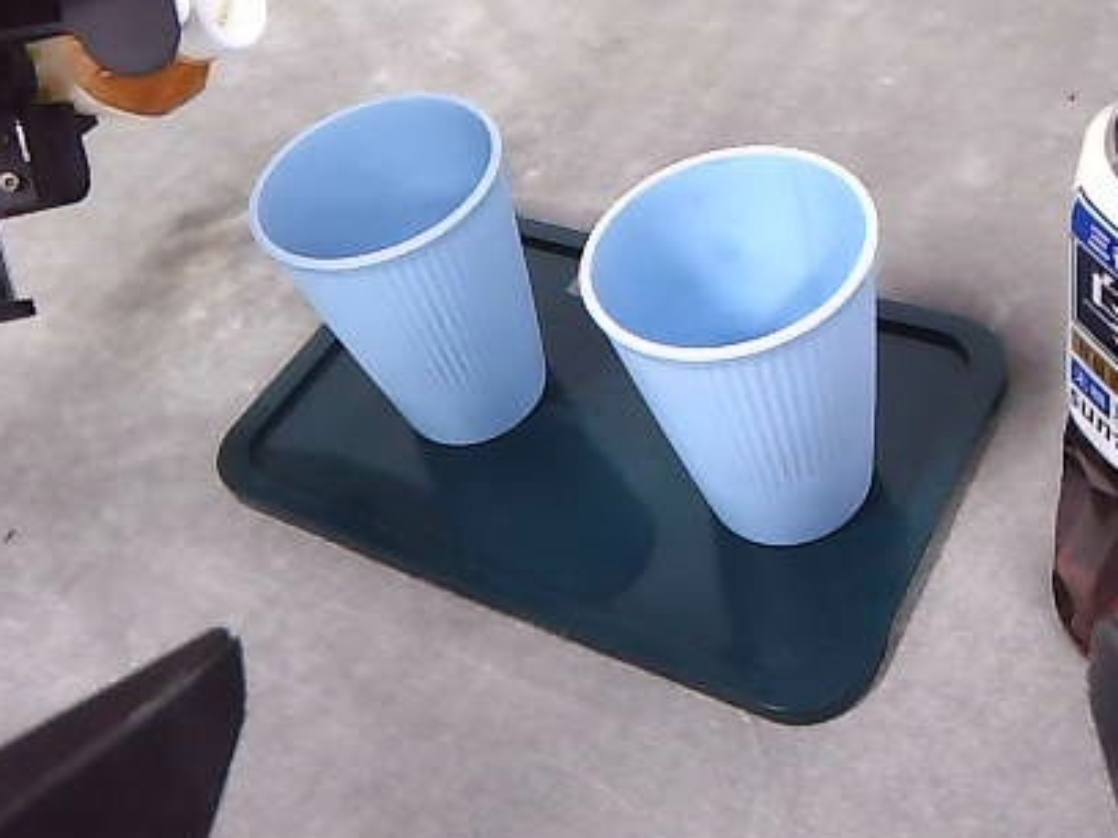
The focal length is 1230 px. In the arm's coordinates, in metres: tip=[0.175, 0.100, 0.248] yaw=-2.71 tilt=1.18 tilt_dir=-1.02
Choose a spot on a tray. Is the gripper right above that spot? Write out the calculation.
Tray: at (587, 535)
Spot straight below the gripper: below the image
Error right in the image ~ -0.083 m
Error up in the image ~ 0.189 m
Image right, in the arm's axes = (cos(yaw), sin(yaw)) = (cos(-2.71), sin(-2.71)) = (-0.908, -0.418)
Image up, in the arm's axes = (-sin(yaw), cos(yaw)) = (0.418, -0.908)
Move = error right * image right + error up * image up = -0.083 * (-0.908, -0.418) + 0.189 * (0.418, -0.908) = (0.154, -0.137) m
Target = tip + move = (0.175, 0.100) + (0.154, -0.137) = (0.329, -0.037) m
Length of the move = sqrt(0.154**2 + (-0.137)**2) = 0.206 m
Lined up (within 0.02 m)? 0.206 >= 0.02, so no
